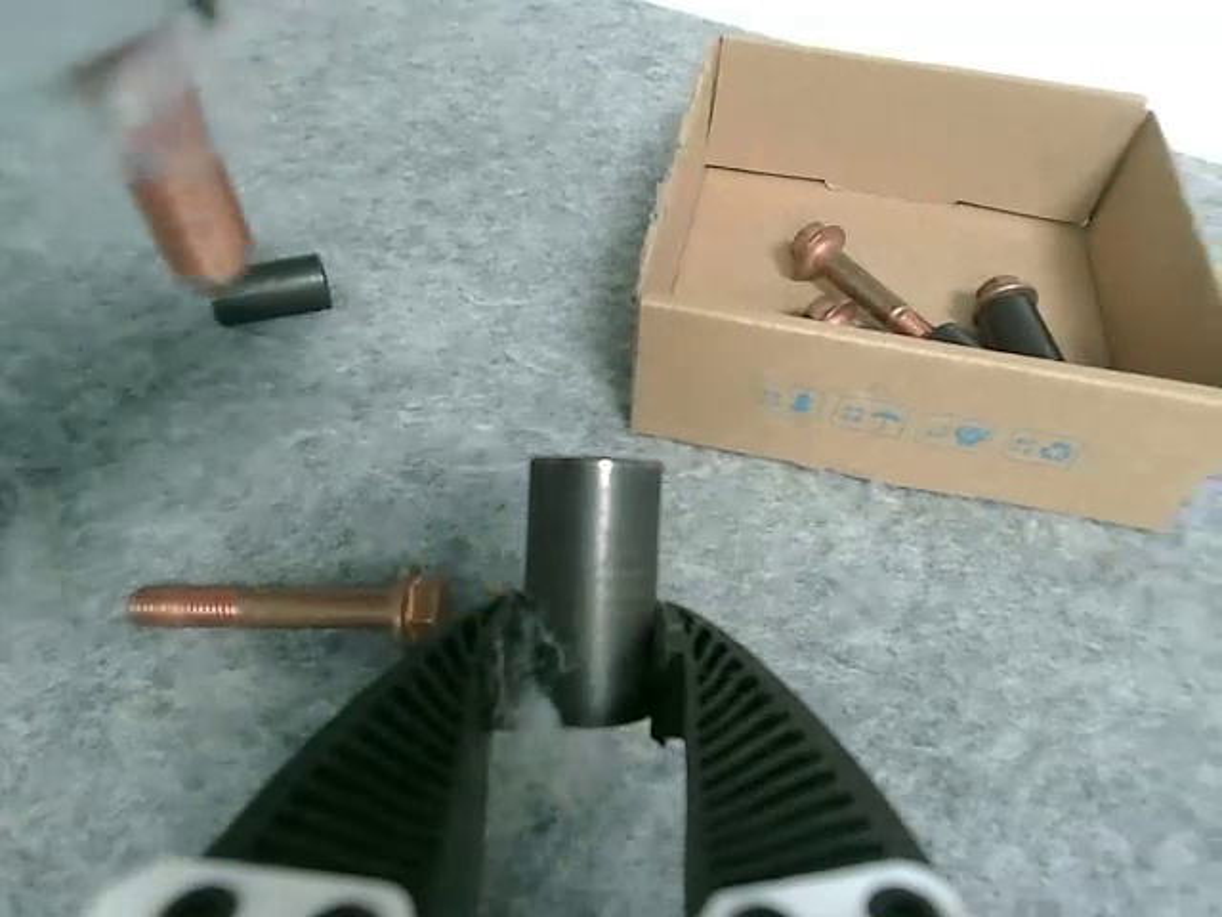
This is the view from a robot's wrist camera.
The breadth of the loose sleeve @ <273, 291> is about 2 cm.
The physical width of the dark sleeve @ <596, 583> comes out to 2 cm.
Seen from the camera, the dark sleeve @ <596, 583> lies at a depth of 12 cm.
